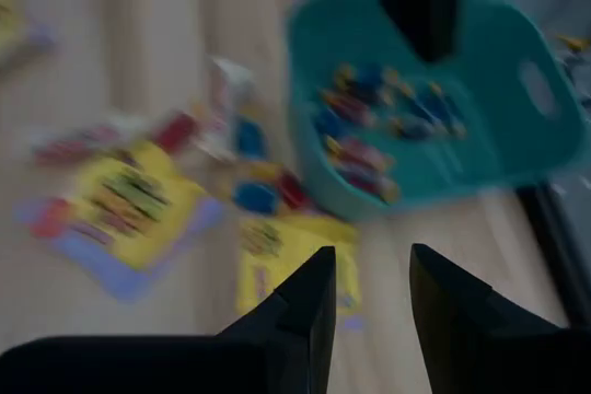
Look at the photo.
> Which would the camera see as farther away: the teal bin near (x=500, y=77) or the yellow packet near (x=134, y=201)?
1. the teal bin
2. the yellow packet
1
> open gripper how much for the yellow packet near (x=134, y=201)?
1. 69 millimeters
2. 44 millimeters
1
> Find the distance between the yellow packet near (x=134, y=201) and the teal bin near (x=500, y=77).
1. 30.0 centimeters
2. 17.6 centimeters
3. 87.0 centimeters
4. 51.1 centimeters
1
